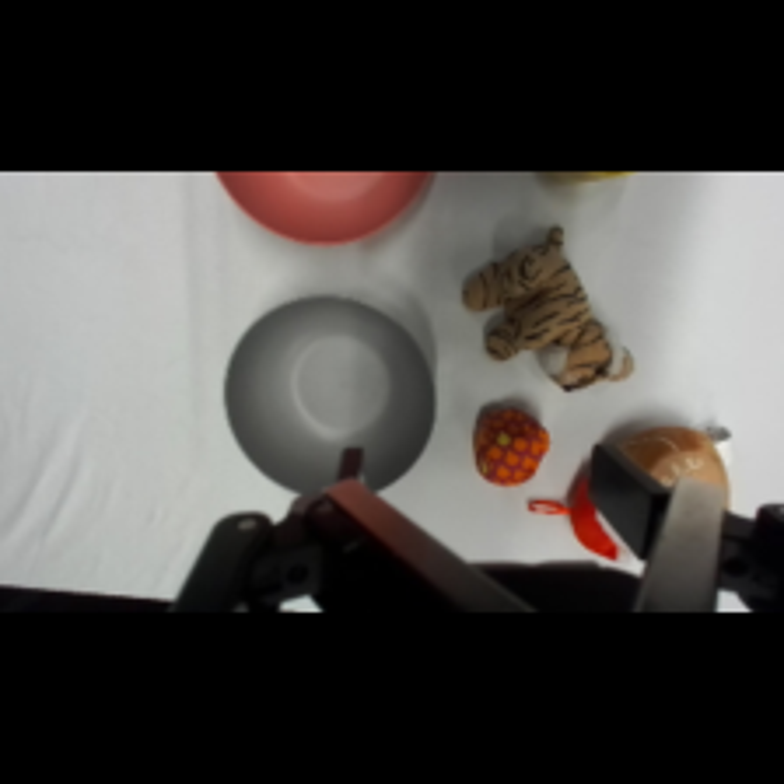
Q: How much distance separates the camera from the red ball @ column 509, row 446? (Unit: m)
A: Approx. 0.359 meters
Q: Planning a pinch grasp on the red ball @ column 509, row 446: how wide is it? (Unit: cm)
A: Approx. 6.2 centimeters
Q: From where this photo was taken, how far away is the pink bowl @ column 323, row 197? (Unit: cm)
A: Approx. 36.4 centimeters
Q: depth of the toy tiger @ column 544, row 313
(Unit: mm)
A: Approx. 314 millimeters
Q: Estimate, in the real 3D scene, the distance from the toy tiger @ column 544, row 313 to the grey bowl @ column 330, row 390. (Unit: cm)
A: Approx. 20.5 centimeters
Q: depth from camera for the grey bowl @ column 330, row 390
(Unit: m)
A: Approx. 0.409 meters
